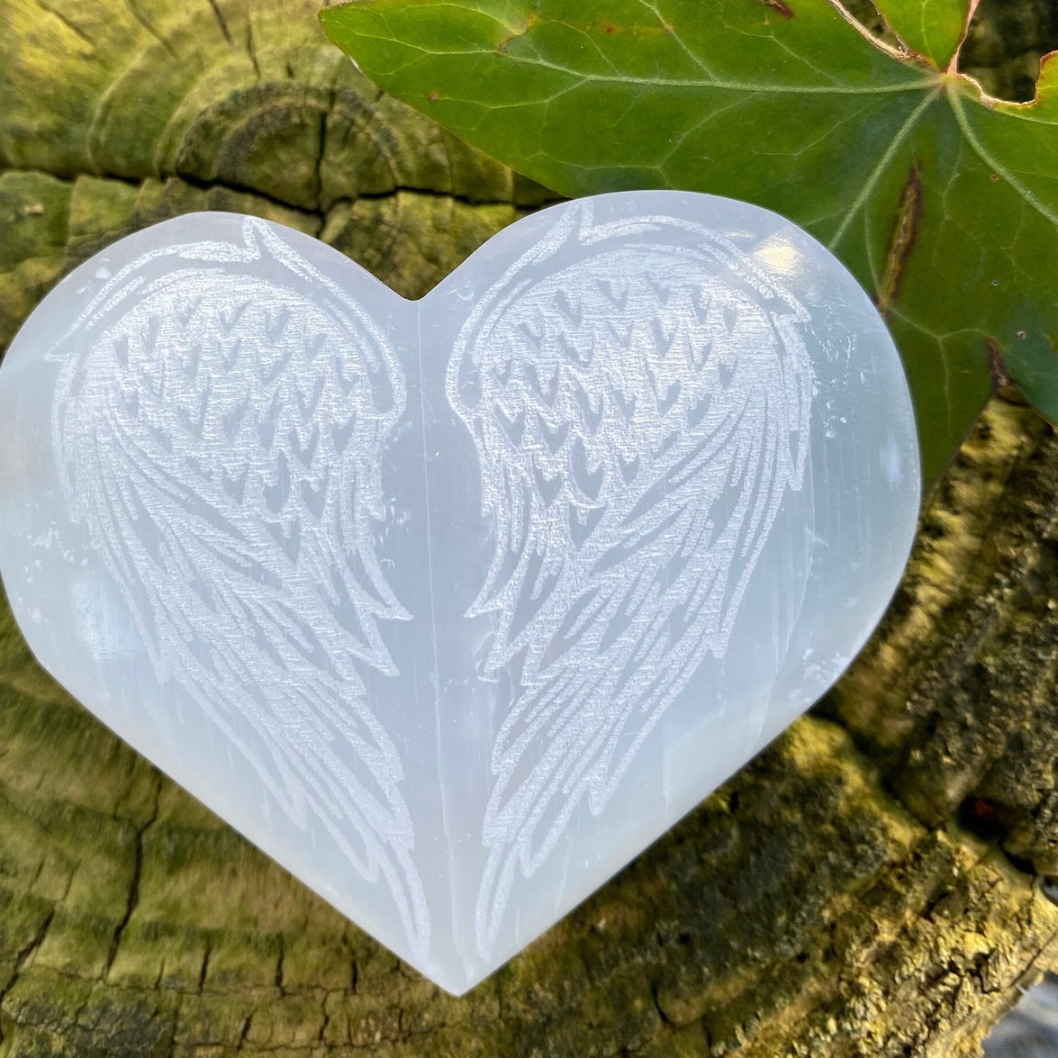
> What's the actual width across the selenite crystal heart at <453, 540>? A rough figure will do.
Approx. 89 millimetres.
